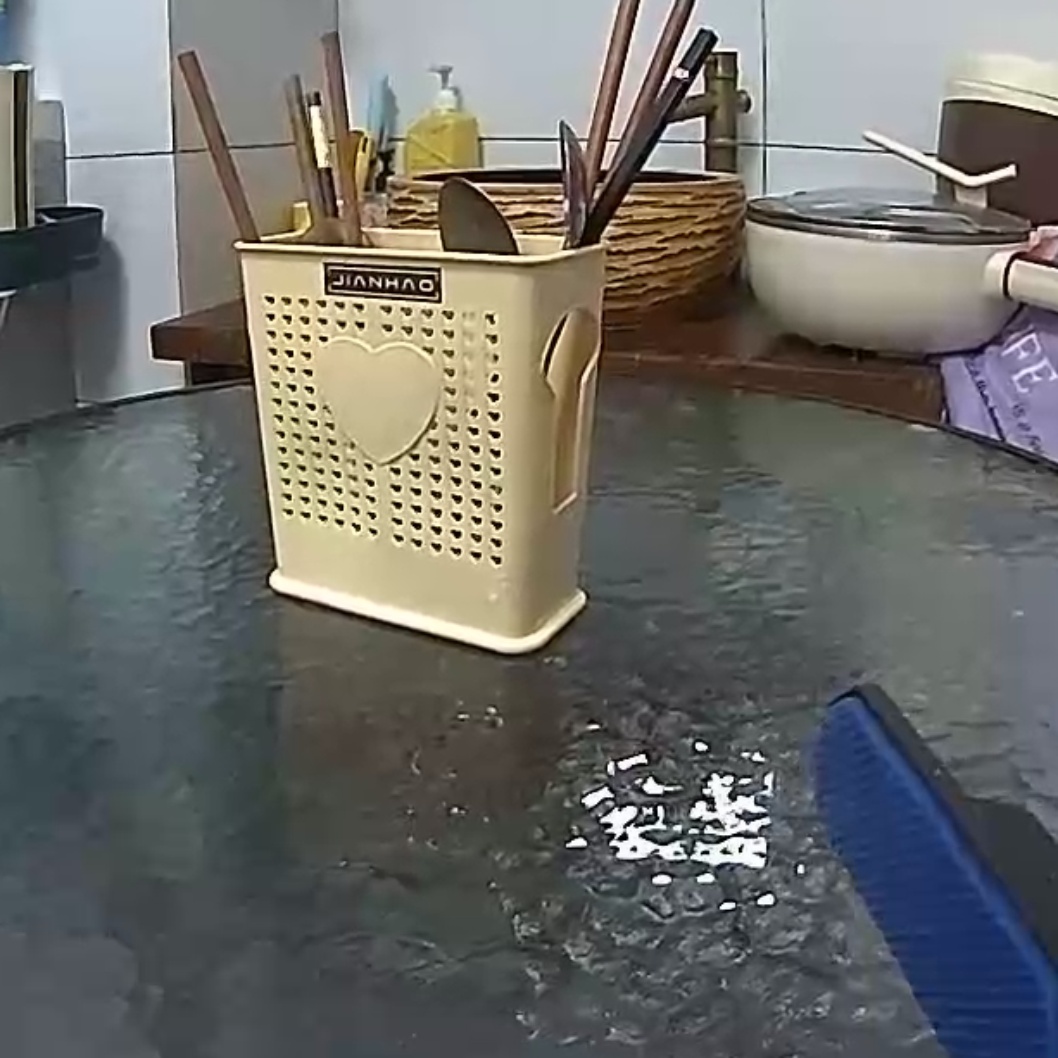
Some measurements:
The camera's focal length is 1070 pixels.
### Test: the cream perforated utensil holder width greater than 30 cm?
No

### How do the cream perforated utensil holder and the white pot compare, which is closer to the camera?
The cream perforated utensil holder

### Please compute the straight-line distance between the cream perforated utensil holder located at (427, 435) and the white pot located at (874, 264). In centimetres, please.
Roughly 60.0 cm

